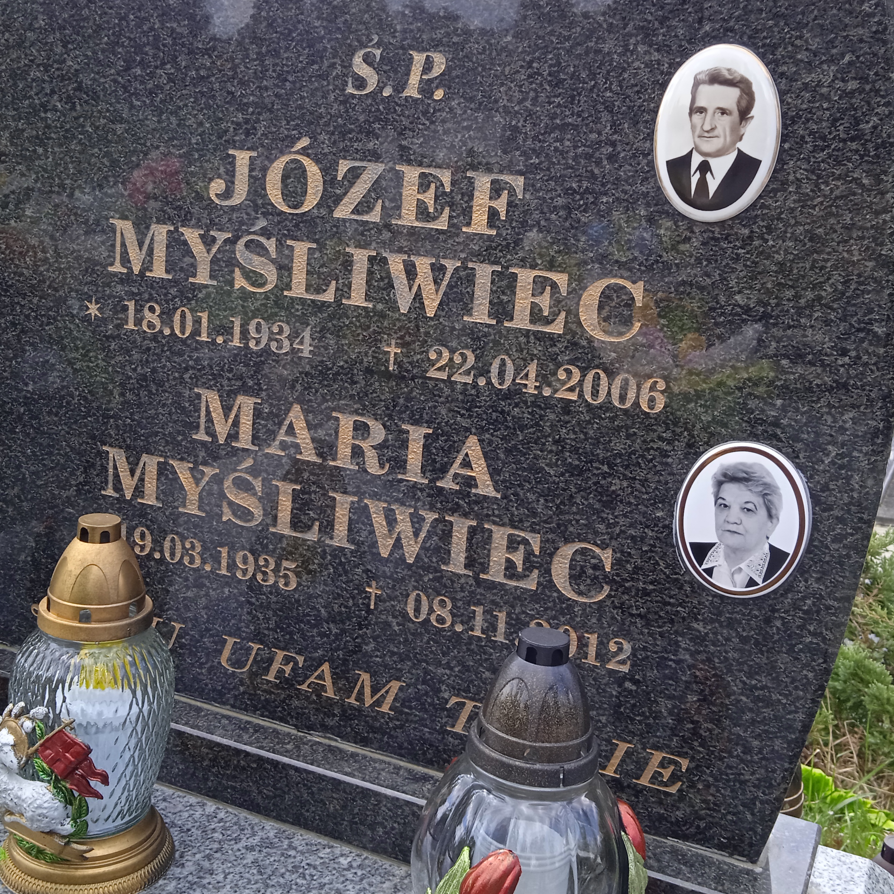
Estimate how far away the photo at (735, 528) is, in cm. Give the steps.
Edges: (743, 441), (743, 597)
Physical size ≈ 11.5 cm
Apparent size = 597 - 441 = 156 px
Focal length ≈ 1180 px
Distance = focal length × physical size / apparent size = 1180 × 11.5 / 156 = 87.0 cm
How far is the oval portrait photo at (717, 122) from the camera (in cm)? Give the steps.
Edges: (717, 44), (717, 221)
Physical size ≈ 12.6 cm
Apparent size = 221 - 44 = 177 px
Distance = focal length × physical size / apparent size = 1180 × 12.6 / 177 = 84.0 cm
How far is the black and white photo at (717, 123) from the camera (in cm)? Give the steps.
Edges: (717, 44), (717, 221)
Physical size ≈ 12.5 cm
Apparent size = 221 - 44 = 177 px
Distance = focal length × physical size / apparent size = 1180 × 12.5 / 177 = 83.3 cm
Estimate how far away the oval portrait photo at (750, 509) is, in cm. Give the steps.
Edges: (743, 441), (743, 596)
Physical size ≈ 11.4 cm
Apparent size = 596 - 441 = 155 px
Distance = focal length × physical size / apparent size = 1180 × 11.4 / 155 = 86.8 cm
